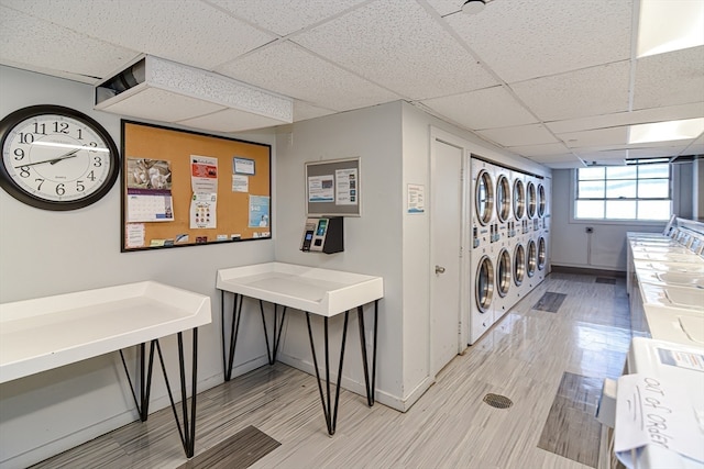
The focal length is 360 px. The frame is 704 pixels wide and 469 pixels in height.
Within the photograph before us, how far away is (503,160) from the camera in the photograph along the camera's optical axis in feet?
14.9

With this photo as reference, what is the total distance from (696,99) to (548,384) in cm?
236

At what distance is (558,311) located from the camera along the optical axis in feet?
16.2

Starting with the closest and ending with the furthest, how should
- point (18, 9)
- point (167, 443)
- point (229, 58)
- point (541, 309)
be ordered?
point (18, 9), point (229, 58), point (167, 443), point (541, 309)

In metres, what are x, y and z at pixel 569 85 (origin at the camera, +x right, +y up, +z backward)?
(1.32, 0.91, -2.17)

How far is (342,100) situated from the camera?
8.21 ft

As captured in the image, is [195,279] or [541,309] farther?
[541,309]

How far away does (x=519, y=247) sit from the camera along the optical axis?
5.23 m

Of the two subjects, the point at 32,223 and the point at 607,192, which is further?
the point at 607,192

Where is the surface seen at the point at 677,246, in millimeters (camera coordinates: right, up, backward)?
(3877, -144, -4281)

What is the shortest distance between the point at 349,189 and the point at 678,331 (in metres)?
2.06

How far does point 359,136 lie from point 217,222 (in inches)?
52.4

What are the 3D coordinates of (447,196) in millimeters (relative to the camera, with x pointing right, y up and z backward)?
(857, 347, -3232)

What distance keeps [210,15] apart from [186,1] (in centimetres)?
11

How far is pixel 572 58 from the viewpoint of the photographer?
1788 millimetres

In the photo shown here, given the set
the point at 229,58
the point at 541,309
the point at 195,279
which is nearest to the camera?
the point at 229,58

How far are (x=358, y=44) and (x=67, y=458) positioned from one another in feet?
9.19

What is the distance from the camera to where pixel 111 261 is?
7.65 feet

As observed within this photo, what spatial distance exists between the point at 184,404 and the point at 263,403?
778 millimetres

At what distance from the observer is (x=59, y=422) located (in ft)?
6.99

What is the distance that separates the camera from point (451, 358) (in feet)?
11.3

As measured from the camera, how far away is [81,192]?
217 centimetres

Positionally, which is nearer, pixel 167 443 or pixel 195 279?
pixel 167 443
